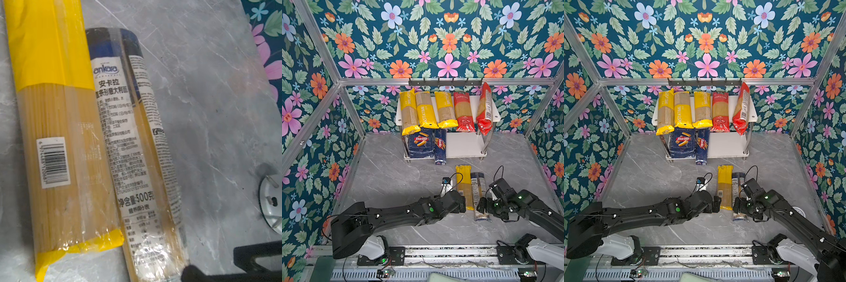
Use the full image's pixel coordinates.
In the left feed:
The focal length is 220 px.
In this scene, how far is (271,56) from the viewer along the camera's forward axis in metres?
0.598

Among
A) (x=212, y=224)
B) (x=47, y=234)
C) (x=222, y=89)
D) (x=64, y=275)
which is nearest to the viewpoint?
(x=47, y=234)

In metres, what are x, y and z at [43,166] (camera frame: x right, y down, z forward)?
(-0.078, 0.019, 0.162)

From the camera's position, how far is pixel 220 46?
17.94 inches

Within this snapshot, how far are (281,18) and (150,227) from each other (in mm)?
552

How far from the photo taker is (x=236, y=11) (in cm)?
53.4

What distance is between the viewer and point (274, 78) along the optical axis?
600 millimetres

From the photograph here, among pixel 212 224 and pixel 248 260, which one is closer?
pixel 248 260

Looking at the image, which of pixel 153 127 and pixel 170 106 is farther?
pixel 170 106

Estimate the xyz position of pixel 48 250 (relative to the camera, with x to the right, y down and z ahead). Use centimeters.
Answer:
(-6.9, 7.9, 15.1)

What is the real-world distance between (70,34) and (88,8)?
8.9cm

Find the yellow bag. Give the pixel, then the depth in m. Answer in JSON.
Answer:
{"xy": [57, 132], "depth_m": 0.175}

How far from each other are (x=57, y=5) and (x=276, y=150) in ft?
1.436

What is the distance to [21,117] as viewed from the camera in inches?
6.89

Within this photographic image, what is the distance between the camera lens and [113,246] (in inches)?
7.71

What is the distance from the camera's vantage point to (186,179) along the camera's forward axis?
1.027 ft

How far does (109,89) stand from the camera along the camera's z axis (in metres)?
0.234

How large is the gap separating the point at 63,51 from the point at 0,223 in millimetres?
156
